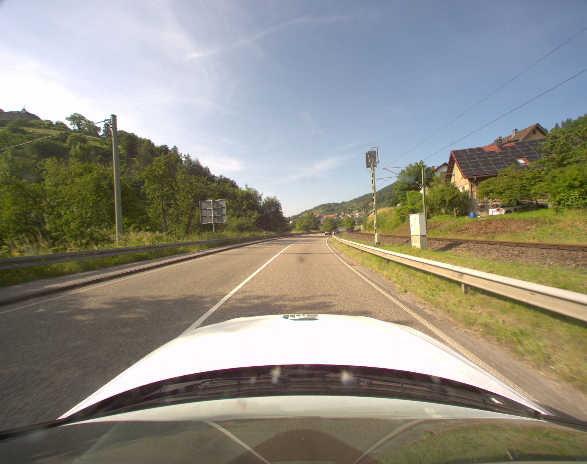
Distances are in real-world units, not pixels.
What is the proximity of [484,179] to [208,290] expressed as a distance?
34.5 m

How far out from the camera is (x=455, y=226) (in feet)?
66.8

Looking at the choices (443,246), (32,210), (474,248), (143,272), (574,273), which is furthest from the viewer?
(32,210)

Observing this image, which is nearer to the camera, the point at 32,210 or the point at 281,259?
the point at 281,259

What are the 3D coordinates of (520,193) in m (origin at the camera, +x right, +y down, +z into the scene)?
(21.11, -3.45, 20.85)

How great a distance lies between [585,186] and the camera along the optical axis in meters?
14.1

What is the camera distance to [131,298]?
199 inches

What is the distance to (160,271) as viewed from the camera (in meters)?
8.34

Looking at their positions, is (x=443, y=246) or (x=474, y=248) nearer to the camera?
(x=474, y=248)

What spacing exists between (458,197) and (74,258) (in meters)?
34.8

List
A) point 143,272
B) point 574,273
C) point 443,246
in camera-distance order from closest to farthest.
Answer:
point 574,273 < point 143,272 < point 443,246

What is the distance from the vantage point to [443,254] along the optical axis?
853cm

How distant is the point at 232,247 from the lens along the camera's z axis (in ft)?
60.9

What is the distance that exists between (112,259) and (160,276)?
149 inches

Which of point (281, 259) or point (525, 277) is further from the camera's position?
point (281, 259)

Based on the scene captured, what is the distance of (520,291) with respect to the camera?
311cm

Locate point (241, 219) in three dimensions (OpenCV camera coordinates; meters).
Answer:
(-9.87, -1.89, 38.29)

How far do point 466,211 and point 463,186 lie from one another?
3514 mm

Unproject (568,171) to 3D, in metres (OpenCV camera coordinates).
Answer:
(18.39, -3.96, 14.89)

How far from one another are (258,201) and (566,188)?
4039cm

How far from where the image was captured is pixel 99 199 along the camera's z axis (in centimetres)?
1793

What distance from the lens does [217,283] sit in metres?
6.53

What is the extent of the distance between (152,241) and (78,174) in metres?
12.4
